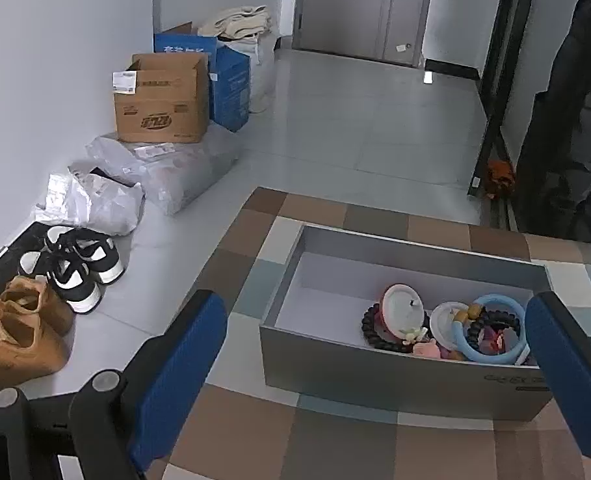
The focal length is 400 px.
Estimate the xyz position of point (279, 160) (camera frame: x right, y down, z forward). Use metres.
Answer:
(-0.057, -0.259, 1.313)

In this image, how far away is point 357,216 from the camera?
39.6cm

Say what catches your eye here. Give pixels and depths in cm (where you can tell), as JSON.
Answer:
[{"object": "open grey box", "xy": [407, 372], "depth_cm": 20.4}, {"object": "blue bangle", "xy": [495, 333]}, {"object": "dark bead bracelet", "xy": [375, 326]}, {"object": "checked tablecloth", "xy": [349, 463], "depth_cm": 20.8}, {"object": "cardboard box", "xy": [160, 99], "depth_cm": 102.9}]

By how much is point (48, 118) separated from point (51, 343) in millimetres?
562

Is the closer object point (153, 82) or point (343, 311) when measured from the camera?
point (343, 311)

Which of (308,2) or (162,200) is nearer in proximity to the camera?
(162,200)

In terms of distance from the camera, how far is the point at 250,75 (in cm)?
143.4

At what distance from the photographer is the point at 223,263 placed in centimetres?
33.7

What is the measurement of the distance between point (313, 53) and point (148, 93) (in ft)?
5.611

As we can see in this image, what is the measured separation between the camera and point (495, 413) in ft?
0.712

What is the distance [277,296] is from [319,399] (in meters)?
0.073

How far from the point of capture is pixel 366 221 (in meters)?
0.393

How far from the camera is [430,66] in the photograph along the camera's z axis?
2.271 m

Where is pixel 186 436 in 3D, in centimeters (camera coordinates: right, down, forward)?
(-7.0, 11.9, 21.9)

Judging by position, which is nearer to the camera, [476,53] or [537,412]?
[537,412]

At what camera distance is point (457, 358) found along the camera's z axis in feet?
0.811

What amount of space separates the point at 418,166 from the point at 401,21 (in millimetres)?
1384

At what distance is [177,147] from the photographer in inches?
43.06
